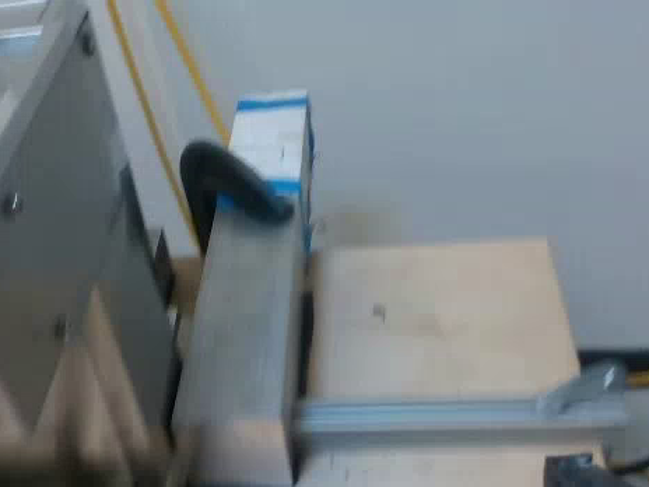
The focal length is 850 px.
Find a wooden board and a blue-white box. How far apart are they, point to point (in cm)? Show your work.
Wooden board: pixel (438, 323), depth ~ 74.0 cm
Blue-white box: pixel (270, 139), depth ~ 85.6 cm
Gap in the image plane ~ 23.8 cm
Depth gap = 85.6 - 74.0 = 11.6 cm
Total distance = sqrt(gap in the image plane**2 + depth gap**2) = sqrt(23.8**2 + 11.6**2) = 26.5 cm
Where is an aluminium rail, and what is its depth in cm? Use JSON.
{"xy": [452, 413], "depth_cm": 63.0}
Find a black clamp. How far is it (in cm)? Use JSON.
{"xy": [235, 182], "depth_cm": 75.6}
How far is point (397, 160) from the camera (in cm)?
128.8
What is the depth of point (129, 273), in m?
0.537
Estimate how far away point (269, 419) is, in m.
0.577
